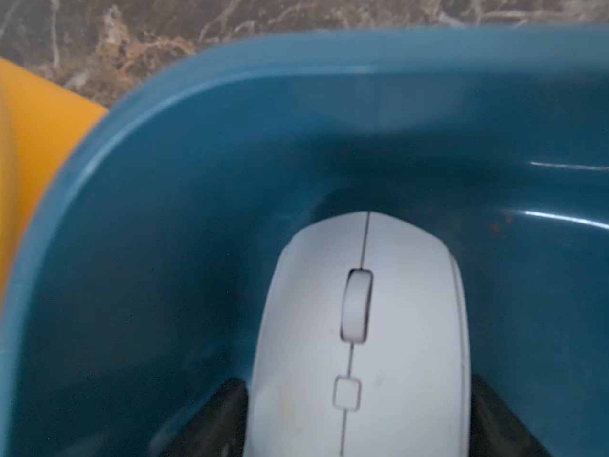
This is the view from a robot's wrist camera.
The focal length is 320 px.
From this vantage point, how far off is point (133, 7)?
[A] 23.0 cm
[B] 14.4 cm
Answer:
[B]
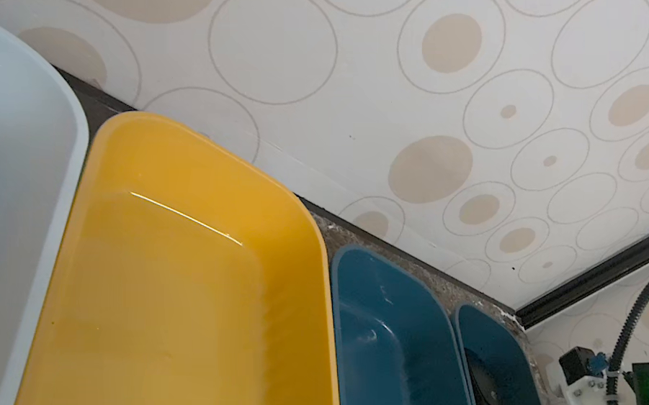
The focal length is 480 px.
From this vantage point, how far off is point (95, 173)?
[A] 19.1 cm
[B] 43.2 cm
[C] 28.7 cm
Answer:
[C]
